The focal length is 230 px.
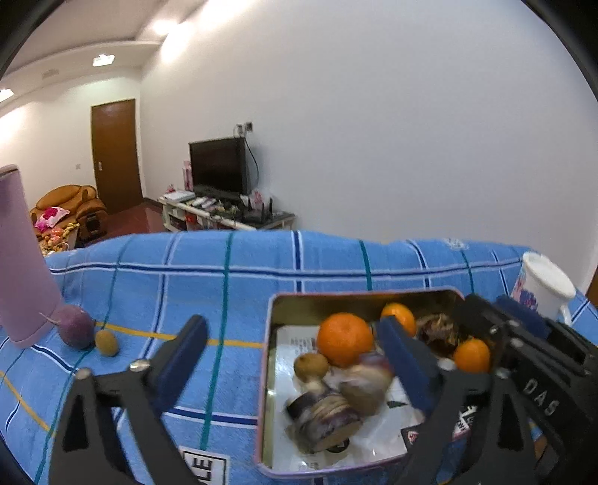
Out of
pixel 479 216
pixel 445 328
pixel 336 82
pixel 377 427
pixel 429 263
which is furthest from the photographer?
pixel 336 82

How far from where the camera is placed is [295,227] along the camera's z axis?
5.200 feet

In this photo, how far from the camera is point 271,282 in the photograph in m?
0.240

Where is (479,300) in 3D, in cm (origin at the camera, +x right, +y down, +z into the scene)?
(12.0, 2.9, 10.8)

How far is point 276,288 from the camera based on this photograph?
9.36 inches

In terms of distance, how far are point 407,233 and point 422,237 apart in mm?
89

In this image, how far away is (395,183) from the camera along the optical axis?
1.060 m

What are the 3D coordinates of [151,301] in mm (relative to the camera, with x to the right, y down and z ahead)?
(-162, 52, 223)

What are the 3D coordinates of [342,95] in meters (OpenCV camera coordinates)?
(0.277, -0.891, 1.023)

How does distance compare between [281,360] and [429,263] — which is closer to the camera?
[281,360]

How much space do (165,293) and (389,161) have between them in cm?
115.7

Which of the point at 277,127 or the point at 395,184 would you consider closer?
the point at 395,184

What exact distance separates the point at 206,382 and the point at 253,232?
0.175 meters

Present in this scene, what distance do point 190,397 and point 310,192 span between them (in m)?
1.373

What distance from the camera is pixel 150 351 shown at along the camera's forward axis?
181 millimetres

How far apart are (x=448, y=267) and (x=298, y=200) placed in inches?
51.62

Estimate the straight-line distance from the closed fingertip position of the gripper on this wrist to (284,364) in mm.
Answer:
78

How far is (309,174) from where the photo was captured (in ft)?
4.455

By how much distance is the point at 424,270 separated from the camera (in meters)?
0.242

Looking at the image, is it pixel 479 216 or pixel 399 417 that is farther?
pixel 479 216

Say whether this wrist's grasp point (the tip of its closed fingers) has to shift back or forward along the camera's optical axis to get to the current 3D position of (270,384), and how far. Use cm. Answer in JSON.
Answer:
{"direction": "forward", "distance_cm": 3.3}

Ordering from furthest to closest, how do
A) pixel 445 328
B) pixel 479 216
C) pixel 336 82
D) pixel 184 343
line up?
pixel 336 82
pixel 479 216
pixel 445 328
pixel 184 343

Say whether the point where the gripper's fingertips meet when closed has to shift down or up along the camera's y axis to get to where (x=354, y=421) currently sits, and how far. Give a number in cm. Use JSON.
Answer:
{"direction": "down", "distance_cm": 6.1}

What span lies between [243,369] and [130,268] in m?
0.189

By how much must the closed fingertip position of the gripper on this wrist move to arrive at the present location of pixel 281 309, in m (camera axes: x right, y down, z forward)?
(-0.010, 0.015, 0.078)

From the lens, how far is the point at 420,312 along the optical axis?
8.62 inches

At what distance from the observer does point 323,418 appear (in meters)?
0.107
